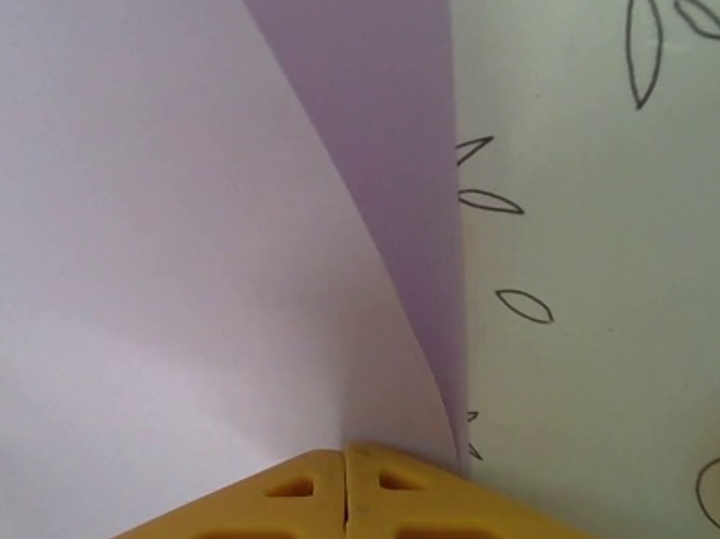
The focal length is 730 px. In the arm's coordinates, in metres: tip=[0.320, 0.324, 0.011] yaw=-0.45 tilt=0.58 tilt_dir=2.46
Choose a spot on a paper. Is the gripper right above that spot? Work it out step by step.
Paper: at (81, 140)
Going straight down, the gripper lands at: (350, 483)
Error right in the picture: about -0.044 m
Error up in the picture: about 0.041 m
Picture right, in the arm's axes = (cos(yaw), sin(yaw)) = (cos(-0.45), sin(-0.45)) = (0.900, -0.435)
Picture up, in the arm's axes = (-sin(yaw), cos(yaw)) = (0.435, 0.900)
Move = error right * picture right + error up * picture up = -0.044 * (0.900, -0.435) + 0.041 * (0.435, 0.900) = (-0.022, 0.056) m
New position = tip + move = (0.320, 0.324) + (-0.022, 0.056) = (0.298, 0.380) m
Distance to move = sqrt((-0.022)^2 + 0.056^2) = 0.060 m
Lined up (within 0.02 m)? 0.060 >= 0.02, so no
